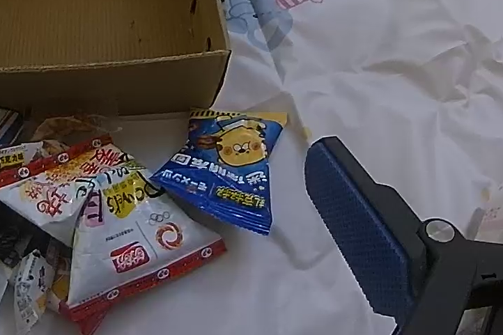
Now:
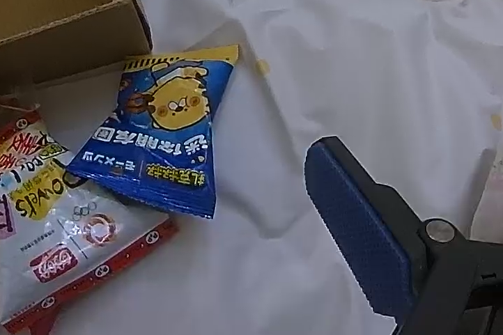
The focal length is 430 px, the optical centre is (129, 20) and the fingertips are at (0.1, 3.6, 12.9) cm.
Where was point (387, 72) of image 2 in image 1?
[403, 149]
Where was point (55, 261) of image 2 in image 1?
[131, 255]
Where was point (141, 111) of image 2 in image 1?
[210, 148]
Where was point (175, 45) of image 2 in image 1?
[232, 107]
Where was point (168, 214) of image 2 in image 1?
[226, 232]
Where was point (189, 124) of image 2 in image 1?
[250, 163]
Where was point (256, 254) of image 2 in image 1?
[286, 281]
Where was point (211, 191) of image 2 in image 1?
[268, 214]
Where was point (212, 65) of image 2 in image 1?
[268, 123]
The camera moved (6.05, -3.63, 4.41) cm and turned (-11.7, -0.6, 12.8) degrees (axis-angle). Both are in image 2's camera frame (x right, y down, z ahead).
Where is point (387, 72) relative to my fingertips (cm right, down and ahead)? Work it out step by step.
In image 1: (403, 149)
Lens distortion: too large to triangulate
Estimated depth ≈ 21.8 cm
Right of the camera ≈ 15.1 cm
Down from the camera ≈ 3.0 cm
Offset = (right, down, depth) - fingertips = (15.1, 3.0, 21.8) - (0.1, 3.6, 12.9) = (15.0, -0.6, 8.9) cm
Between the fingers? no
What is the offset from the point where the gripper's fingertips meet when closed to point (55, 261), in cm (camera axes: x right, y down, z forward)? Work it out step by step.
In image 1: (131, 255)
Lens distortion: too large to triangulate
Estimated depth ≈ 17.7 cm
Right of the camera ≈ -3.5 cm
Down from the camera ≈ 11.3 cm
Offset = (right, down, depth) - fingertips = (-3.5, 11.3, 17.7) - (0.1, 3.6, 12.9) = (-3.6, 7.7, 4.8) cm
Between the fingers? no
